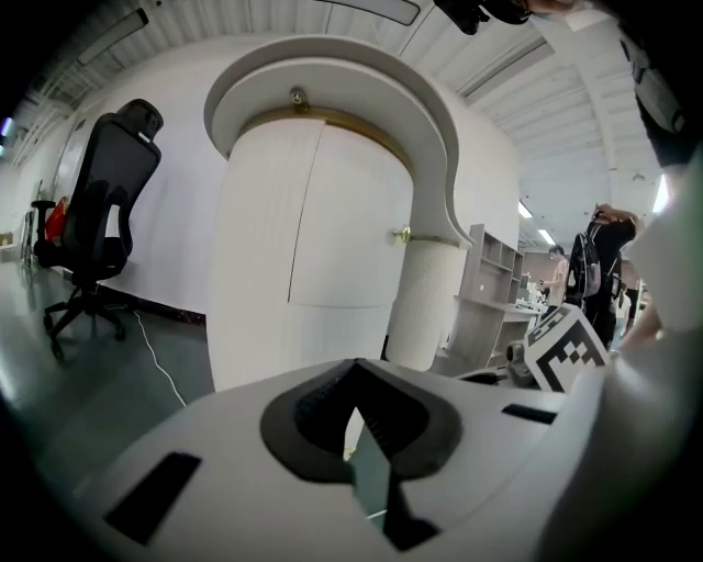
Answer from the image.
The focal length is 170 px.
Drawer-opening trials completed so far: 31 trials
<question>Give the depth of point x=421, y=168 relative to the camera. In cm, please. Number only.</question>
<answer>26.1</answer>
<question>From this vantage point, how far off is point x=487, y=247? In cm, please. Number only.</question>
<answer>114.2</answer>
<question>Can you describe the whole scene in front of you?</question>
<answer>A white rounded cabinet with a curved top and small brass-coloured knobs stands against a pale wall, with my gripper at the bottom of the view. A black office chair is on the left, and on the right there are grey shelves, a block with a black-and-white marker pattern and some people. The room has a dark, shiny floor and a white ceiling with strip lights.</answer>
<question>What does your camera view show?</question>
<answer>It shows a fisheye view of a white curved cabinet in a large bright room, with a black office chair to the left and people and shelves to the right.</answer>
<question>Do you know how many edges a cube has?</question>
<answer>A cube has 12 edges.</answer>
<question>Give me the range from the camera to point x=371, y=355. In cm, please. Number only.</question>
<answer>25.1</answer>
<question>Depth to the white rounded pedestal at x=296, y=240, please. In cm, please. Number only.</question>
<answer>16.5</answer>
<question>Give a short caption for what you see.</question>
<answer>A gripper faces a white curved cabinet in a bright, open workspace.</answer>
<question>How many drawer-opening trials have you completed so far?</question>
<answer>I have completed 31 trials so far.</answer>
